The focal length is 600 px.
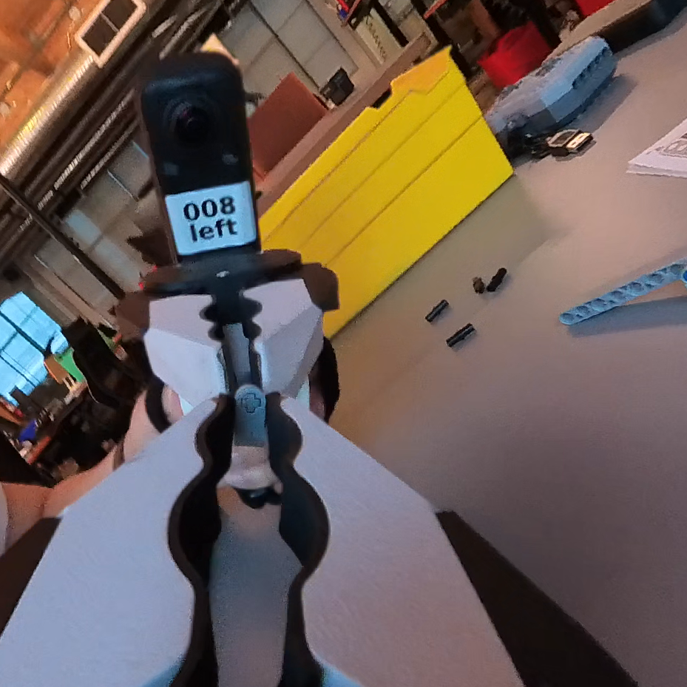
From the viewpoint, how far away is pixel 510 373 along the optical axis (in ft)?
0.94

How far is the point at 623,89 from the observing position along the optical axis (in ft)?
1.59

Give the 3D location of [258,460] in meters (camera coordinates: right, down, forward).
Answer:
(-0.040, 0.055, 0.261)

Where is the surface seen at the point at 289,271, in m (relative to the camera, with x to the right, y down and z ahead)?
(-0.026, -0.027, 0.263)

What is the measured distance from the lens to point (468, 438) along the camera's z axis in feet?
0.88

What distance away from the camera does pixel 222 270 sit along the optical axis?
266mm

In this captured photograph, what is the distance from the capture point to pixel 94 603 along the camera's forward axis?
0.07 metres

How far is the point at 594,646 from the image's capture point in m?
0.07

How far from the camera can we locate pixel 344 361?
0.46 m

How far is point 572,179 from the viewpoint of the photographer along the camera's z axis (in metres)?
0.42

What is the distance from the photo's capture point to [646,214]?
31.9 cm
